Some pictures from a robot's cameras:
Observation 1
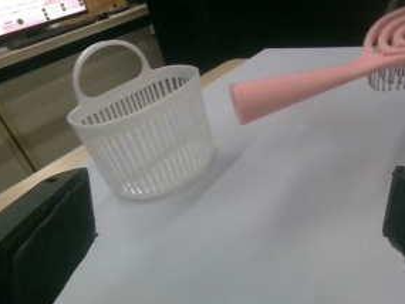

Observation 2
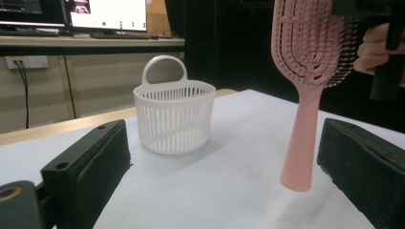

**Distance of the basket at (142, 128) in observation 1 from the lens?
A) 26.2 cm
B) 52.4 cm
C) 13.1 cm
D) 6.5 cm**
A)

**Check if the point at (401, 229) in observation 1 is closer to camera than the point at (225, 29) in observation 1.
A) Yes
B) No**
A)

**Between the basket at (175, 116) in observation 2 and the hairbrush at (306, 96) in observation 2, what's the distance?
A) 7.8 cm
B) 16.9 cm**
B)

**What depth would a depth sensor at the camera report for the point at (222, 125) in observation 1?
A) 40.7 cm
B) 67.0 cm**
A)

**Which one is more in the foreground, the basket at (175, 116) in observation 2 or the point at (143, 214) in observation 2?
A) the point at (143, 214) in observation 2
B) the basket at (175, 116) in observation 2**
A)

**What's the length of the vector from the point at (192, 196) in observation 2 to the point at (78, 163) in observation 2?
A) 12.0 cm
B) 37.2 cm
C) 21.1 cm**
C)

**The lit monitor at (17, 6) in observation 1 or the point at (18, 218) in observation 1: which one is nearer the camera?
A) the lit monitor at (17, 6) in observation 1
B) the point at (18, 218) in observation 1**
B)

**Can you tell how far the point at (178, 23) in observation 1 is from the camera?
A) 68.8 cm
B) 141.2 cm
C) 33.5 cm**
B)

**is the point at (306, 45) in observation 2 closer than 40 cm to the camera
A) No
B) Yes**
B)

